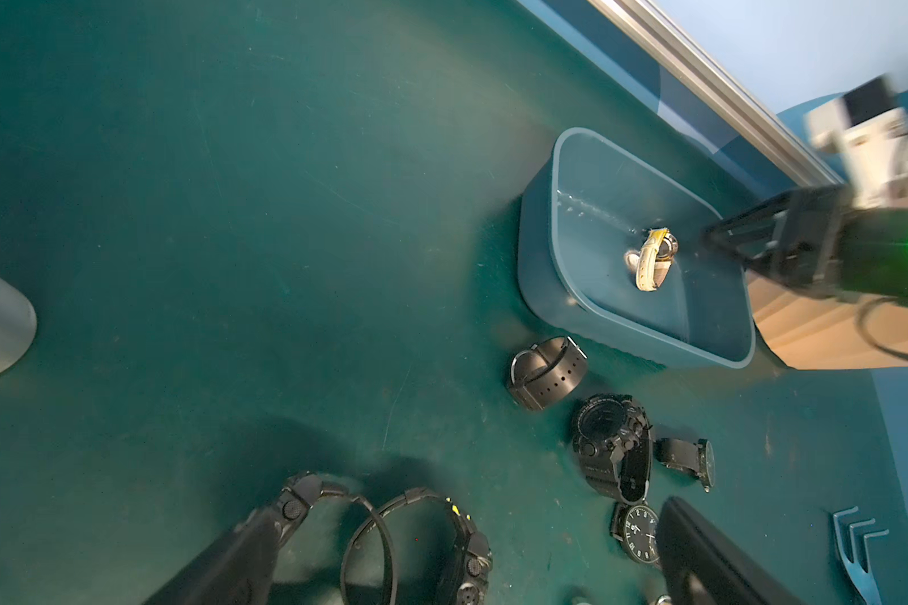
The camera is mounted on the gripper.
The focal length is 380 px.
Does reaching the watch @ column 653, row 260 mean moving the hand left or right? right
Sideways move to line up with the storage box @ column 540, row 254, please. right by 5.3 centimeters
How far forward must the end effector still travel before its fingertips come level with the storage box @ column 540, row 254? 19.3 centimeters
